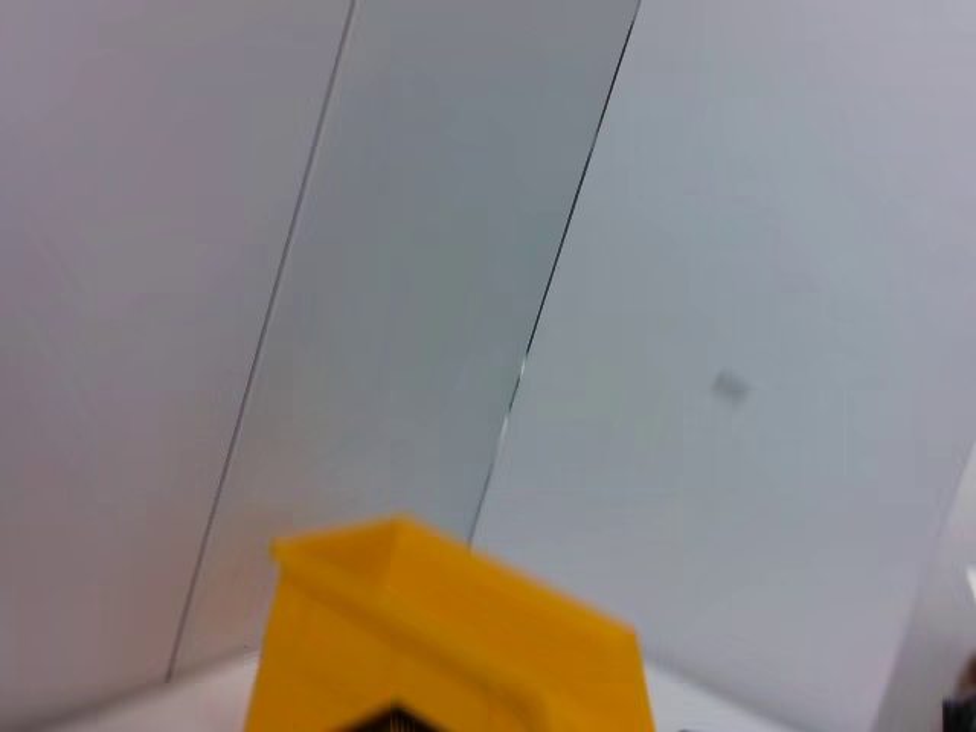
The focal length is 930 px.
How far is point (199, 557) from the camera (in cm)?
57.5
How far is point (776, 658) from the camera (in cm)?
83.7
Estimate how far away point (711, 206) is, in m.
0.837
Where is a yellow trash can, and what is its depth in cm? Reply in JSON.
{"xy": [443, 641], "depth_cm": 48.3}
